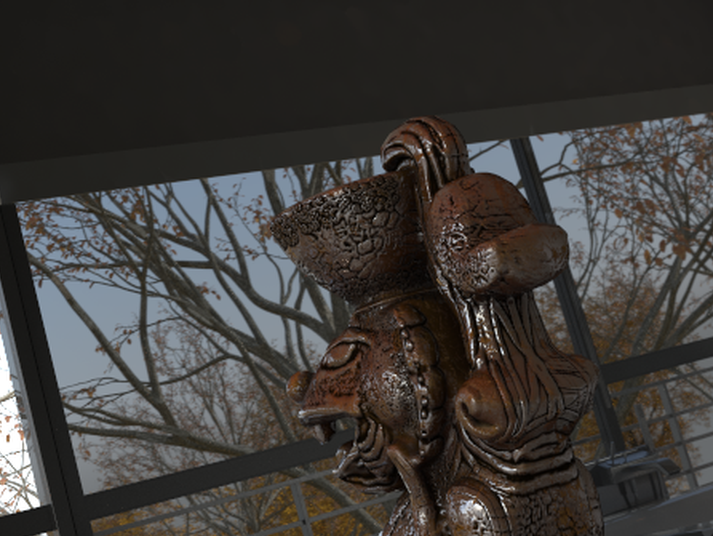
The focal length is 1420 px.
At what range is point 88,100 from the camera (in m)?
4.44

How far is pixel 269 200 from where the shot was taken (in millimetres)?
3677

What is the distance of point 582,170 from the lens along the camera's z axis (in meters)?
2.77

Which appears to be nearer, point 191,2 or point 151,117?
point 191,2

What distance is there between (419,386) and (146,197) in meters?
3.73

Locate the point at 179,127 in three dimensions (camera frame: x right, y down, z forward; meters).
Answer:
(-0.50, -0.40, 4.00)

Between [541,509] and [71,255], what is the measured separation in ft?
14.0

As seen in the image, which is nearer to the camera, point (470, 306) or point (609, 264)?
point (470, 306)

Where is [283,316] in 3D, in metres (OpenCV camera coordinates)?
(-0.19, 0.12, 3.70)

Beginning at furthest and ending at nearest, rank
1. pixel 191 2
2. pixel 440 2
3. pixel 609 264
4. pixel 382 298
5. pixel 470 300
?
pixel 191 2 > pixel 440 2 > pixel 609 264 > pixel 382 298 > pixel 470 300

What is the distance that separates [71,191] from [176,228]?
701 mm

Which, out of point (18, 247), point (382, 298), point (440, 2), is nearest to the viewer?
point (382, 298)

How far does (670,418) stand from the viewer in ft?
8.83

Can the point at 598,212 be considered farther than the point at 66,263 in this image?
No

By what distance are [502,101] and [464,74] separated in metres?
0.13

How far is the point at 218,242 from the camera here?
3.91 meters

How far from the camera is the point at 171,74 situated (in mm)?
3990

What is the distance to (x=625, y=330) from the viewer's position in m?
2.75

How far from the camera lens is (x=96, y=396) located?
15.4 ft

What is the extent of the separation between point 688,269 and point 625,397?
0.31 meters

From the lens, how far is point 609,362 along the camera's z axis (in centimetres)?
279

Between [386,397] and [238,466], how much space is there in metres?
3.48

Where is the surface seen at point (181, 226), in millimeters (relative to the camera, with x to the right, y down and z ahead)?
(-506, -120, 4069)
